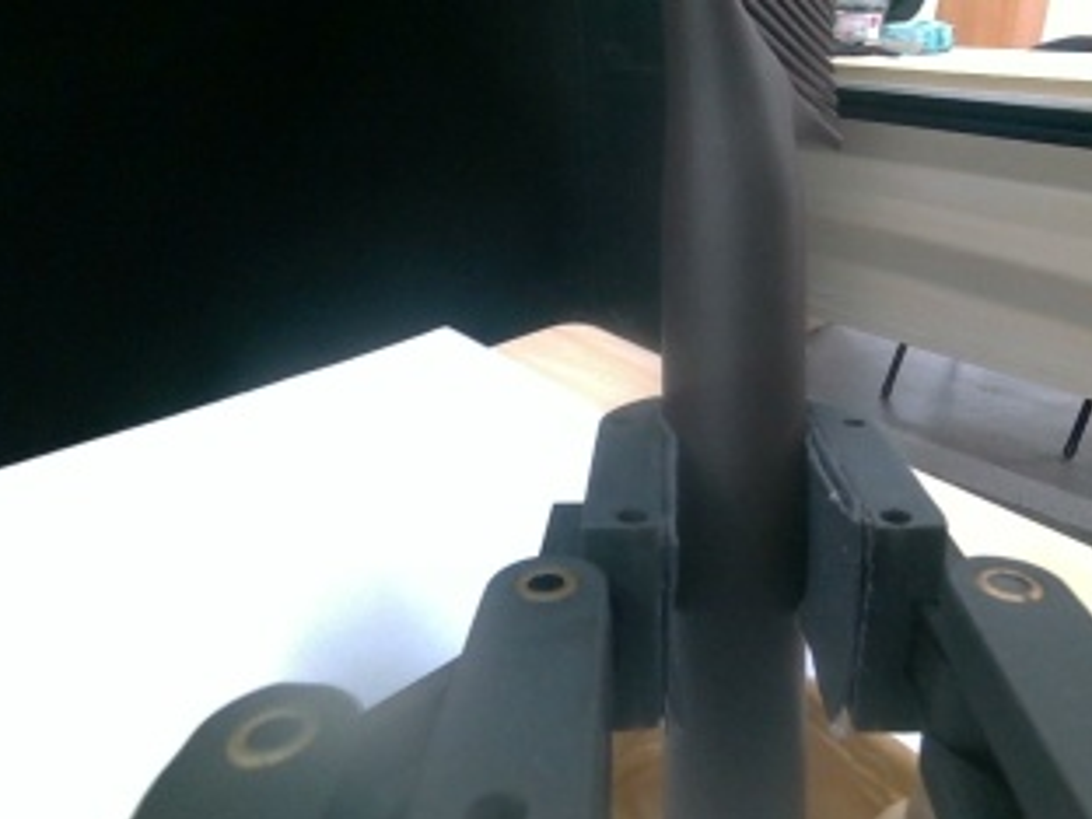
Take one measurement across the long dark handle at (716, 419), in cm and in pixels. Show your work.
Actual size ≈ 1.6 cm
Edges: (670, 420), (803, 419)
Size in pixels = √((803 - 670)² + (420 - 419)²) = 133 px
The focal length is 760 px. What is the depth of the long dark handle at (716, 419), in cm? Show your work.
Distance = focal length × actual size / size in pixels = 760 × 1.6 / 133 = 9.1 cm
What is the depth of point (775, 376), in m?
0.092
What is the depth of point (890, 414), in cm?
181.7
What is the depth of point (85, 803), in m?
0.206
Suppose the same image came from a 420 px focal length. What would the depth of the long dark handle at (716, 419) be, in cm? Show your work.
Distance = focal length × actual size / size in pixels = 420 × 1.6 / 133 = 5.1 cm
